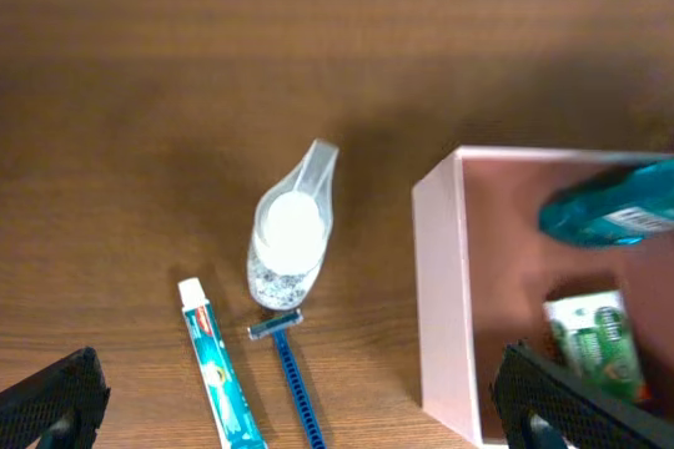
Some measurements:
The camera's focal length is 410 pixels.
Prompt: You're trying to reach the toothpaste tube at pixel (216, 376). Move left or right?
Response: Left, I think.

Prompt: Is the razor at pixel (278, 327) to the gripper's left or to its right?
Response: That's left.

Prompt: How far is the razor at pixel (278, 327) in front of your fingers, counting only the gripper's forward direction? Round it.
Response: Roughly 19 cm.

Prompt: how far forward along the approach axis is the toothpaste tube at pixel (216, 376) relative to the finger tips
Round it.
Response: Around 16 cm to go.

